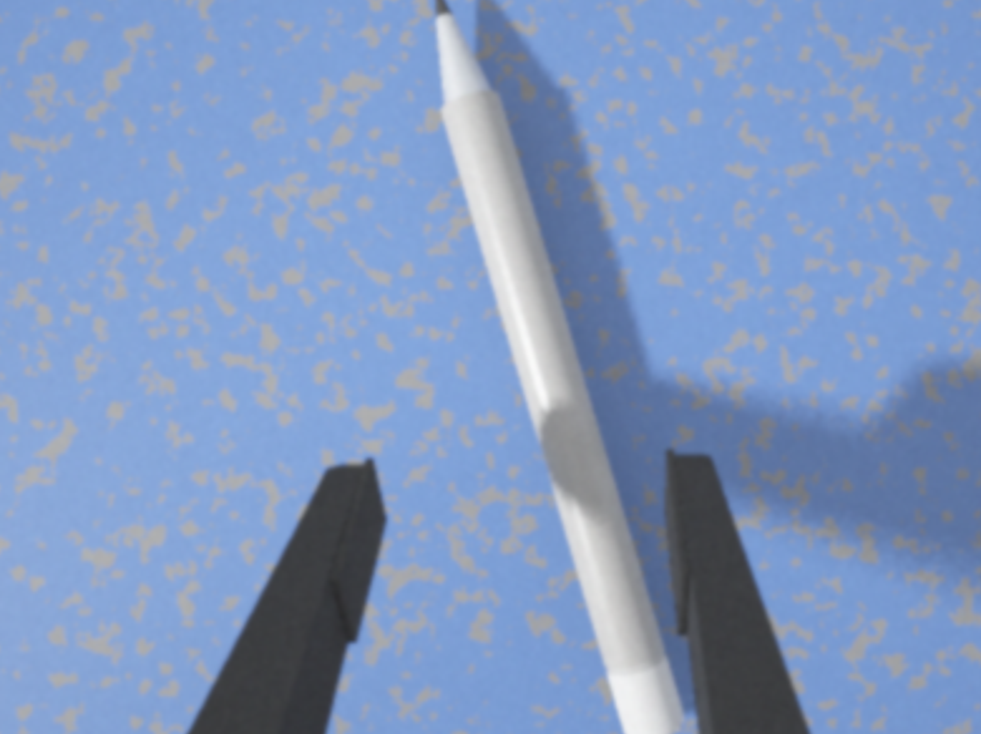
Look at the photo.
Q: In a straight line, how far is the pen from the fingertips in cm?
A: I'd put it at 1.9 cm.
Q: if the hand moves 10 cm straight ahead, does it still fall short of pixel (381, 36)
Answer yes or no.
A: No
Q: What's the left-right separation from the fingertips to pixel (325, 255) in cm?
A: Roughly 3.0 cm left.
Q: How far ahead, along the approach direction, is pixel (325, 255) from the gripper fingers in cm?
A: 3.6 cm more.
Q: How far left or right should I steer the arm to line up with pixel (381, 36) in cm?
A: Close to 2.3 cm left.
